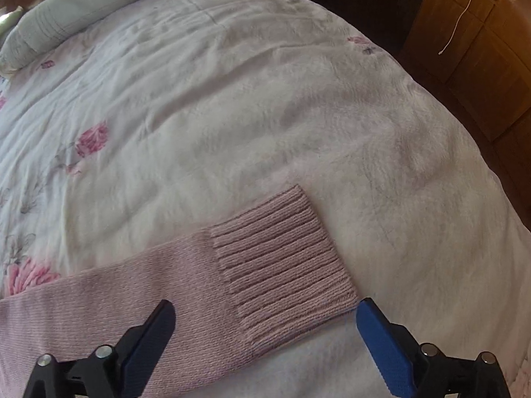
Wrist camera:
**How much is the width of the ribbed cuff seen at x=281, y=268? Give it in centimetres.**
roughly 7.1 cm

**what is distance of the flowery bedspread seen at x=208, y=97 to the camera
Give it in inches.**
roughly 7.9 in

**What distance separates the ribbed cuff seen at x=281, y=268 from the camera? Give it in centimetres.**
roughly 14.6 cm

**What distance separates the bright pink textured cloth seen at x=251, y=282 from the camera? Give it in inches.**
roughly 5.7 in

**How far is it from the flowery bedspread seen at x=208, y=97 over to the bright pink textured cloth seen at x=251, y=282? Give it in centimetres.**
roughly 17.7 cm

